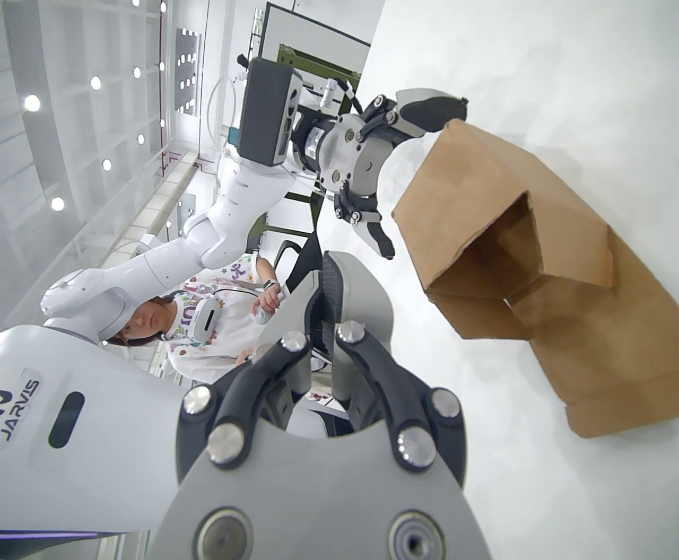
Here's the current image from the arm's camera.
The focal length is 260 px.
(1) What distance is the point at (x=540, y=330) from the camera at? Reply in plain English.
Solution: It's about 16.6 centimetres away.
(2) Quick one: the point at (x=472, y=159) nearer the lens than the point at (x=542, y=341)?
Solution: Yes.
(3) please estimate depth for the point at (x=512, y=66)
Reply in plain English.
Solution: The camera is 20.3 centimetres from the point at (x=512, y=66).
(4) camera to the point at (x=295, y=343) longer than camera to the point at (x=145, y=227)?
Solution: No.
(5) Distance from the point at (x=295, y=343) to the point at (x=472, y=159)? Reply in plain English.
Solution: Roughly 13.8 centimetres.
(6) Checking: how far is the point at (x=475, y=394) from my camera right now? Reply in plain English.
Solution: Close to 21.1 centimetres.
